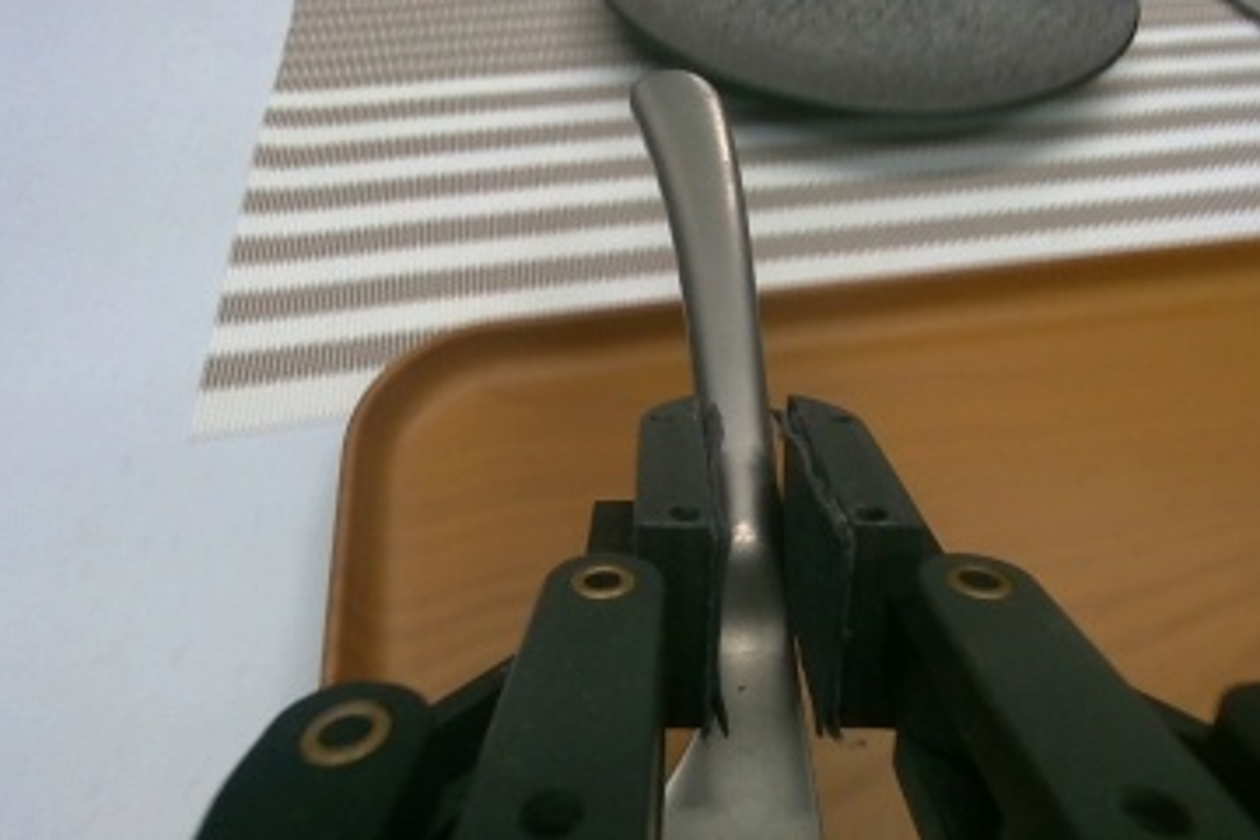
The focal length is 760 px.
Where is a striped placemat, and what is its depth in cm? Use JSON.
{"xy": [449, 208], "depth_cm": 23.3}
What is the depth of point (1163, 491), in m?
0.176
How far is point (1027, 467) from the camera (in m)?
0.179
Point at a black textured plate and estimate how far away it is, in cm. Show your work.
Position in the image: (883, 57)
Edges: (677, 57), (1114, 57)
Span in pixels = 1114 - 677 = 437 px
True span ~ 14.9 cm
Depth = focal length * true span / span in pixels = 760 * 14.9 / 437 = 25.9 cm
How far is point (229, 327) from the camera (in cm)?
20.2
